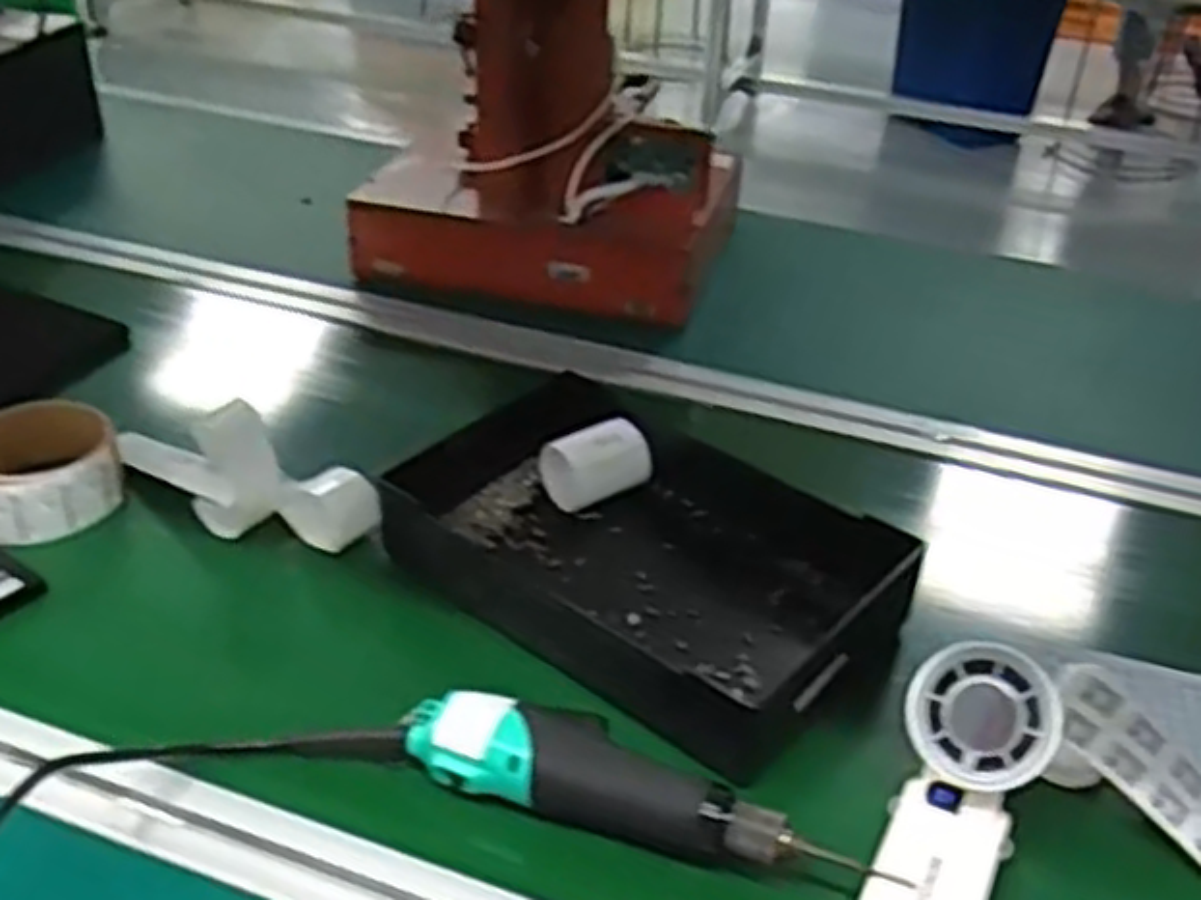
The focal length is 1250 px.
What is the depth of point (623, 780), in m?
0.529
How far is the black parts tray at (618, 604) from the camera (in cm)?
69.2
